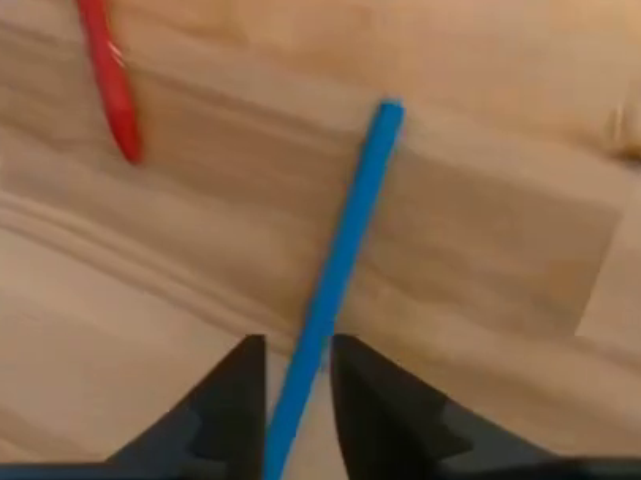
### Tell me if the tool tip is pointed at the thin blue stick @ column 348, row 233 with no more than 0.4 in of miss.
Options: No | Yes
No

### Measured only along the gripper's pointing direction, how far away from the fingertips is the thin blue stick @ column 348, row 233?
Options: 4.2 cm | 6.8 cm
4.2 cm

